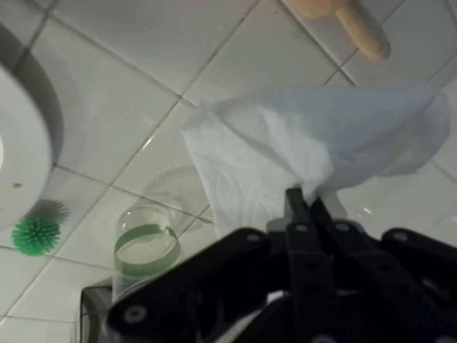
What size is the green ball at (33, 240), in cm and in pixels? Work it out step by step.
Actual span: about 3.5 cm
Opposite edges: (30, 256), (39, 218)
Span in pixels = sqrt((39 - 30)^2 + (256 - 218)^2) = 39 px
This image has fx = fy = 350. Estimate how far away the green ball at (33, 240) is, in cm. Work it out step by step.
Distance from the camera = focal length * actual span / span in pixels = 350 * 3.5 / 39 = 31.4 cm
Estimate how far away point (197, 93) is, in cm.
30.4
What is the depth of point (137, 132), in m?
0.31
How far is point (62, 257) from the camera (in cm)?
37.8
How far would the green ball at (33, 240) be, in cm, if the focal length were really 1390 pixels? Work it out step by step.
Distance from the camera = focal length * actual span / span in pixels = 1390 * 3.5 / 39 = 124.7 cm
